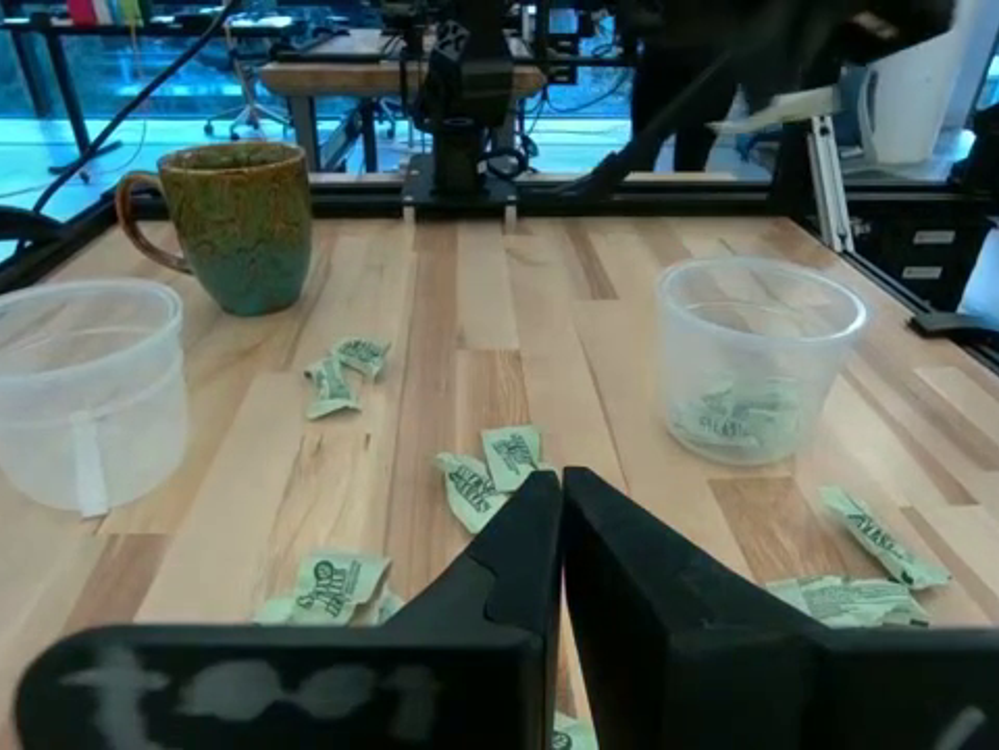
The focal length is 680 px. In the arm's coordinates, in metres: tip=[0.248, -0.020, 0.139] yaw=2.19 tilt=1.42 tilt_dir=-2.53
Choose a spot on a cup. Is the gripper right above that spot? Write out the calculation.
Cup: pixel (234, 186)
Where the gripper would land: below the image
Gap right in the image ~ -0.199 m
Gap up in the image ~ 0.394 m
Image right, in the arm's axes = (cos(yaw), sin(yaw)) = (cos(2.19), sin(2.19)) = (-0.580, 0.814)
Image up, in the arm's axes = (-sin(yaw), cos(yaw)) = (-0.814, -0.580)
Move = gap right * image right + gap up * image up = -0.199 * (-0.580, 0.814) + 0.394 * (-0.814, -0.580) = (-0.205, -0.391) m
New position = tip + move = (0.248, -0.020) + (-0.205, -0.391) = (0.043, -0.411) m
Length of the move = sqrt((-0.205)**2 + (-0.391)**2) = 0.441 m
Lined up (within 0.02 m)? 0.441 >= 0.02, so no
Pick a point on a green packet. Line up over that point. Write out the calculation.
Green packet: pixel (908, 569)
Where the gripper would land: below the image
Gap right in the image ~ 0.178 m
Gap up in the image ~ 0.142 m
Image right, in the arm's axes = (cos(yaw), sin(yaw)) = (cos(2.19), sin(2.19)) = (-0.580, 0.814)
Image up, in the arm's axes = (-sin(yaw), cos(yaw)) = (-0.814, -0.580)
Move = gap right * image right + gap up * image up = 0.178 * (-0.580, 0.814) + 0.142 * (-0.814, -0.580) = (-0.219, 0.063) m
New position = tip + move = (0.248, -0.020) + (-0.219, 0.063) = (0.029, 0.043) m
Length of the move = sqrt((-0.219)**2 + 0.063**2) = 0.228 m
Lined up to begin with (within 0.02 m)? 0.228 >= 0.02, so no
